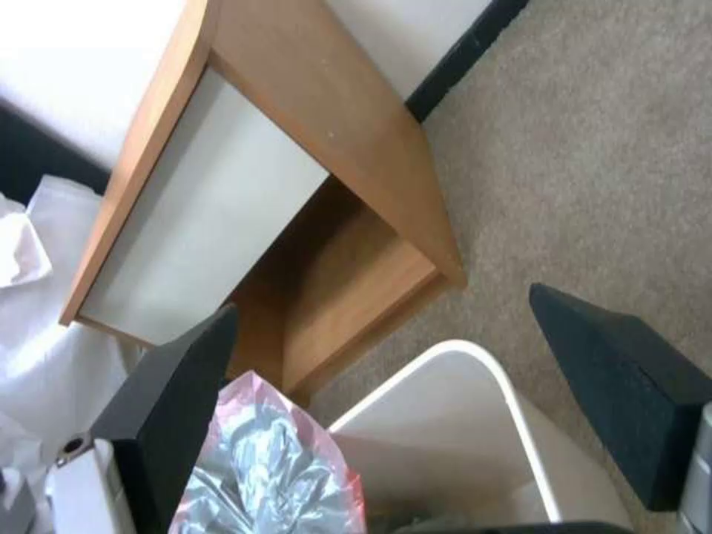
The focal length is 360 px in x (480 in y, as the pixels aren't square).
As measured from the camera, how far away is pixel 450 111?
2.386ft

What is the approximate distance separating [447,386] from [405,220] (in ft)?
0.806

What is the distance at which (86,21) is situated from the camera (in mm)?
584

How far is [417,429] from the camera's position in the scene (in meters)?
0.311

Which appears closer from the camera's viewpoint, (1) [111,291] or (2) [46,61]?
(1) [111,291]

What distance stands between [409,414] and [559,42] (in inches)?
21.94

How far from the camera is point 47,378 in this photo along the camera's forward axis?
505mm

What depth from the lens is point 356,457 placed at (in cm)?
32.6

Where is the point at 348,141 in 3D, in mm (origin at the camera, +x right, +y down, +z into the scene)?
(-11, -121, 450)

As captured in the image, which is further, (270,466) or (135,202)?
(135,202)

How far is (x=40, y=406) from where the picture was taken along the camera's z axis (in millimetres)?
485

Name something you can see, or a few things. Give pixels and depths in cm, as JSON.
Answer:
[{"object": "bag", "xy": [266, 460], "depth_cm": 32.0}]

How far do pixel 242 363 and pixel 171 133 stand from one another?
39.6cm

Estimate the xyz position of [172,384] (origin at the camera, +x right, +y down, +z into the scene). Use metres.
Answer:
(-0.045, 0.021, 0.087)

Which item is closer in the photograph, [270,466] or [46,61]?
[270,466]

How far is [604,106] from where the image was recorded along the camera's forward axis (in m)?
0.511

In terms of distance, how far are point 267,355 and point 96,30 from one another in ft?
1.688

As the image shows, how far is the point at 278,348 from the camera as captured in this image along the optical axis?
752mm
